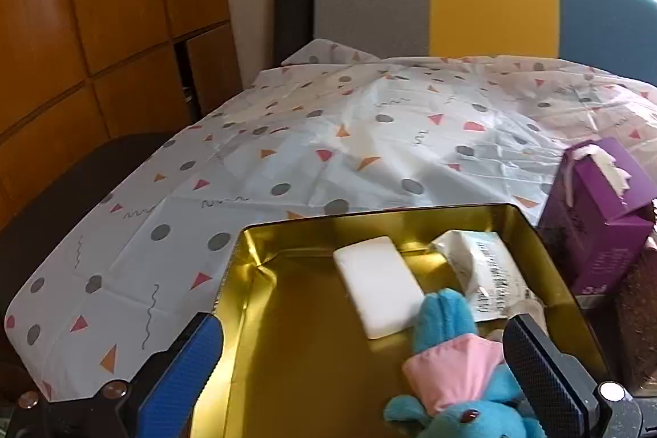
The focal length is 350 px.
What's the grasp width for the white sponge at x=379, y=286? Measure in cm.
5.8 centimetres
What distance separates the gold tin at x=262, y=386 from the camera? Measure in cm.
25.0 centimetres
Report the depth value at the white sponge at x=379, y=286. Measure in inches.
11.6 inches
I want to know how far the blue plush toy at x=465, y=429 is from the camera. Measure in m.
0.154 metres
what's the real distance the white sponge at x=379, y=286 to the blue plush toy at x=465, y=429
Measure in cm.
15.6 centimetres
